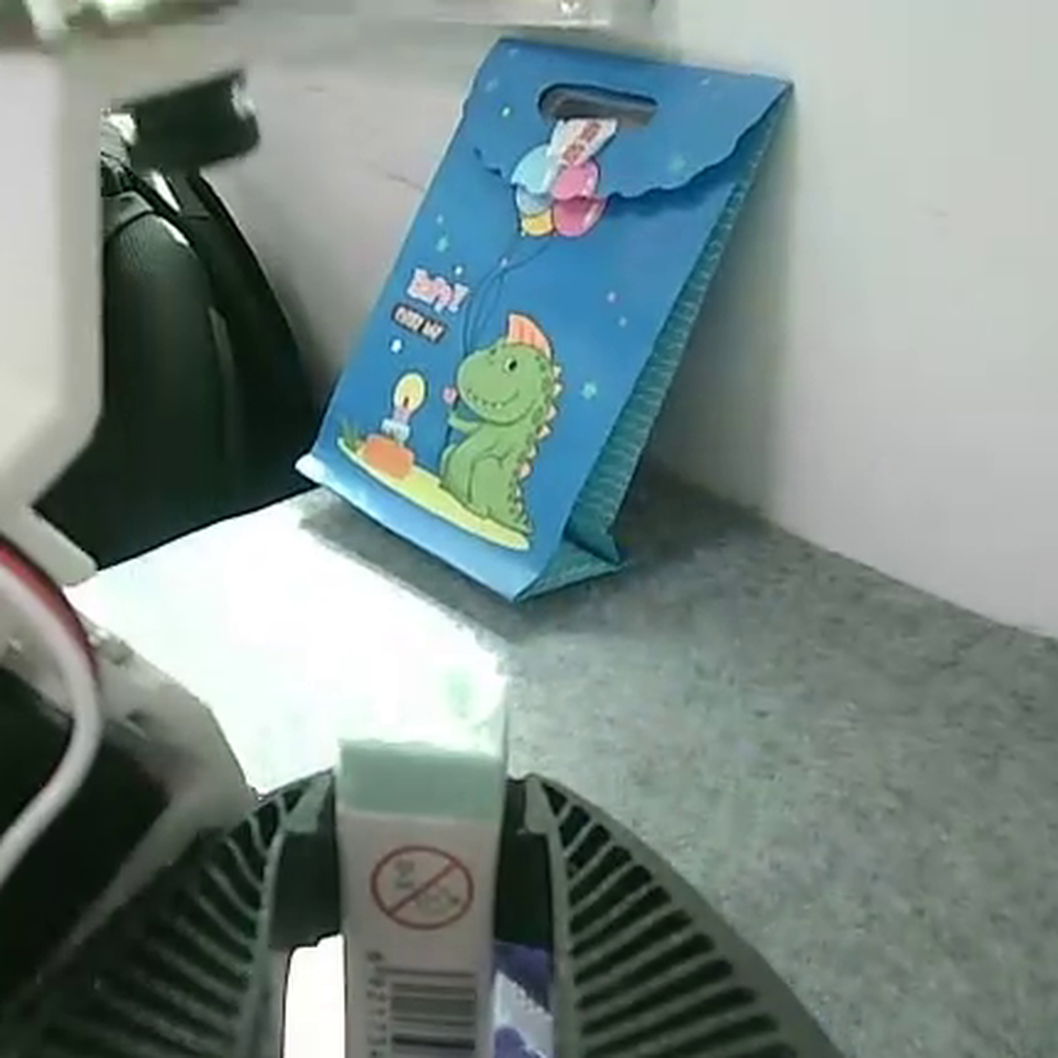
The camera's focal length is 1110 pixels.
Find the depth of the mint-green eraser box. approximately 5.0 inches
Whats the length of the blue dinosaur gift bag approximately 9.7 inches
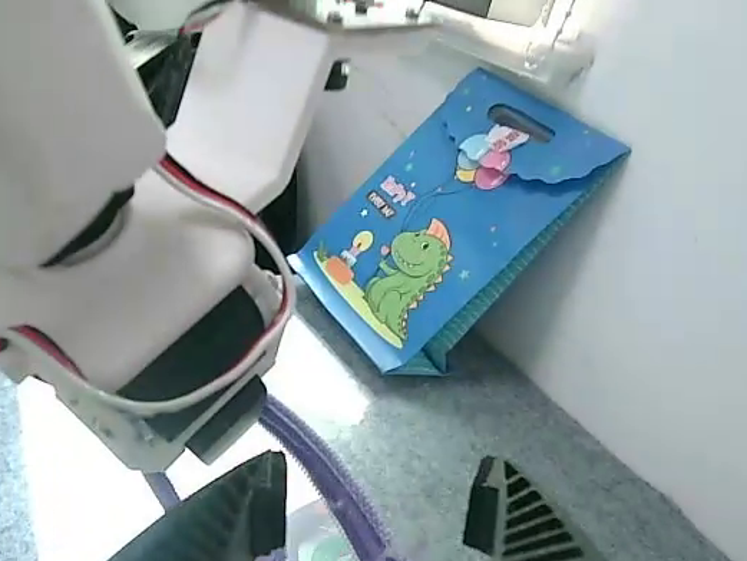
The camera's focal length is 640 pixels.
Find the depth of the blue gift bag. approximately 20.9 inches
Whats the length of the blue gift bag approximately 9.7 inches
